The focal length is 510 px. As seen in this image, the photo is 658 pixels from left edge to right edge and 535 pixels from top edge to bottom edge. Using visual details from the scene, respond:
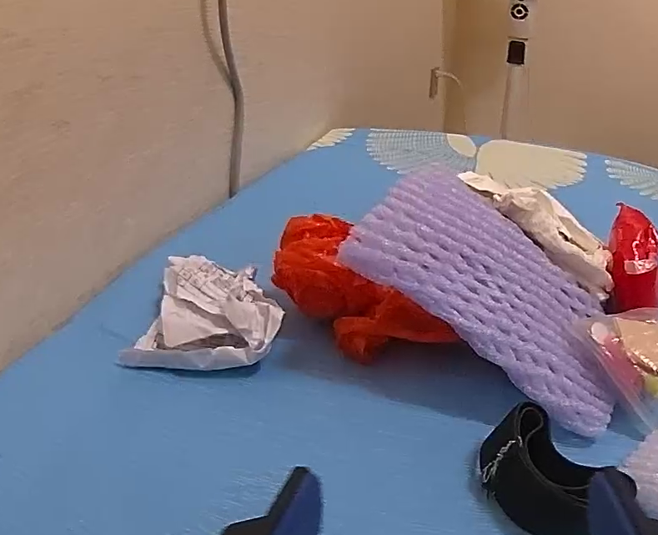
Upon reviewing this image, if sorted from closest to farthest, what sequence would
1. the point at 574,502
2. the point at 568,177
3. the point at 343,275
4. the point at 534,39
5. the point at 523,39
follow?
the point at 574,502
the point at 343,275
the point at 568,177
the point at 523,39
the point at 534,39

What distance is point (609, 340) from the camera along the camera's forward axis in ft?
0.672

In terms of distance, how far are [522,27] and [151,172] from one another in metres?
1.192

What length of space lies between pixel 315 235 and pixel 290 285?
30 mm

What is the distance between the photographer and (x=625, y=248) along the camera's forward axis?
244 millimetres

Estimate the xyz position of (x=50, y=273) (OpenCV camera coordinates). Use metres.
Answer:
(-0.173, -0.003, 0.284)

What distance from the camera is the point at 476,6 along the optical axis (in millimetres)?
1404

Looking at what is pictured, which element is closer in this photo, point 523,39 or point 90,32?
point 90,32

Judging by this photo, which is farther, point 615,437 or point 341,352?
point 341,352

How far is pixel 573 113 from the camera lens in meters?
1.431

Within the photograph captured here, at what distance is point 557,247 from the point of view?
0.249 metres

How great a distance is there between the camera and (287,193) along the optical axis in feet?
1.537

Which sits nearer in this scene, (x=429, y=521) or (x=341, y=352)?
(x=429, y=521)

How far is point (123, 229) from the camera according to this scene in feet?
1.135

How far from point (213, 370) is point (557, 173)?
45.0 cm

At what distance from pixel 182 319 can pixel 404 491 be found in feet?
0.475

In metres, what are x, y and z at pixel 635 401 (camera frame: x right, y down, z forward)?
(0.134, 0.057, 0.192)

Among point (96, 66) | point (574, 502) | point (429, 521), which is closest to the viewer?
point (574, 502)

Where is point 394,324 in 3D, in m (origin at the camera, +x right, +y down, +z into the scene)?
(0.030, 0.026, 0.234)

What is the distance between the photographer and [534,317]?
0.711 feet

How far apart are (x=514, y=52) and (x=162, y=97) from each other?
3.840 ft

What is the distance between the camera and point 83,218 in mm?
307
